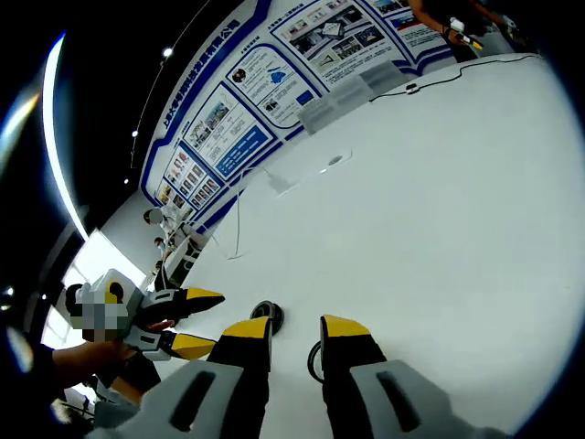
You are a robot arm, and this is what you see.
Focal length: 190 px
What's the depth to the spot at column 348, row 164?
About 38.3 cm.
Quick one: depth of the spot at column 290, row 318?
About 19.9 cm.
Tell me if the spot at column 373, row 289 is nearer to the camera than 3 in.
Nope.
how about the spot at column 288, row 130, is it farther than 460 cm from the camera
Nope.
